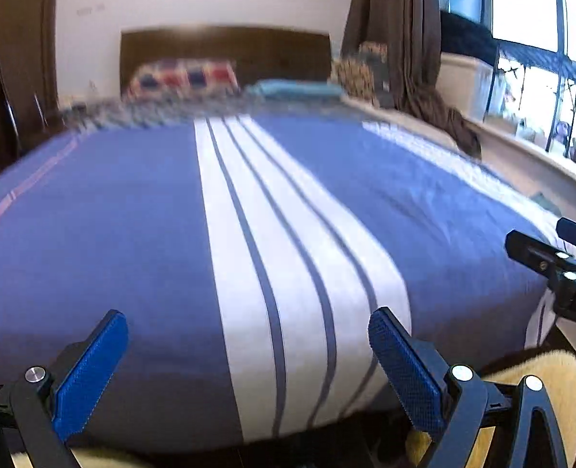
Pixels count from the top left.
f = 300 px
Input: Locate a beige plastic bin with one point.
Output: I don't see any beige plastic bin in this image.
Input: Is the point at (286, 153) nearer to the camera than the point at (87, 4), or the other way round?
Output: That would be the point at (286, 153).
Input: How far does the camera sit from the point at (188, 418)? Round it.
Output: It's roughly 0.26 m from the lens.
